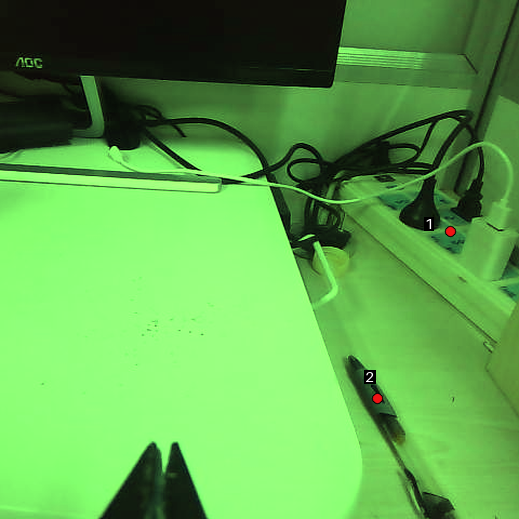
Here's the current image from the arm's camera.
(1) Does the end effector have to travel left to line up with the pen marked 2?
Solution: no
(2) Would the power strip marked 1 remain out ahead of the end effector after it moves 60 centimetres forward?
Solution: no
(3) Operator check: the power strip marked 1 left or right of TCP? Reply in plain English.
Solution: Confirmed: right.
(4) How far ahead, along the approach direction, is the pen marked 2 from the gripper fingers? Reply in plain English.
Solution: About 15.5 centimetres.
